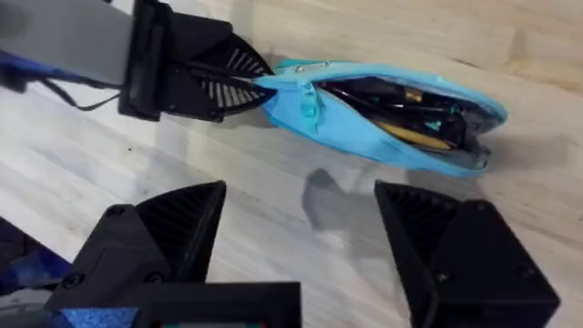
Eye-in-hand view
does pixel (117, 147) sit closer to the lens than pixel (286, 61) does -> No
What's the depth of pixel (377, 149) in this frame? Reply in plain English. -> The depth is 11.5 inches.
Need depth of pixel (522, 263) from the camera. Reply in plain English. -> Estimated at 4.4 inches.
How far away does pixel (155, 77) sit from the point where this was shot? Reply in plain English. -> About 10.8 inches.
